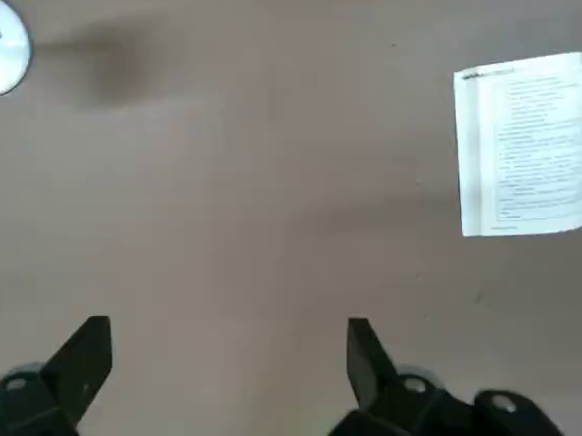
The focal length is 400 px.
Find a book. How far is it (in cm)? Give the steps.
Position in the image: (518, 107)
Opposite edges: (517, 61), (524, 234)
Apparent size = √((524 − 517)² + (234 − 61)²) = 173 px
True size ≈ 23.8 cm
Depth = focal length × true size ÷ apparent size = 400 × 23.8 ÷ 173 = 55.0 cm
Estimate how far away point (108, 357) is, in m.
0.143
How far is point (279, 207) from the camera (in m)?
0.594
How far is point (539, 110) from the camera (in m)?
0.528
